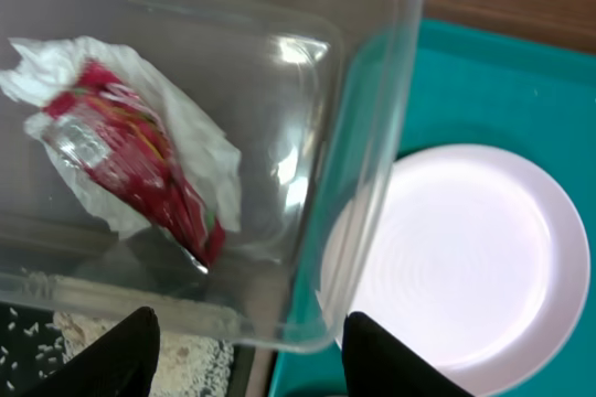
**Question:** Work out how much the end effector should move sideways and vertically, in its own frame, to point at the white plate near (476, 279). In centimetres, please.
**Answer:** To center the white plate near (476, 279) on the tool axis, the gripper moves 17.0 centimetres to the right and 10.1 centimetres down.

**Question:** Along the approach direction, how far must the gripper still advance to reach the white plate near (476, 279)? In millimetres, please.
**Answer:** Approx. 145 millimetres.

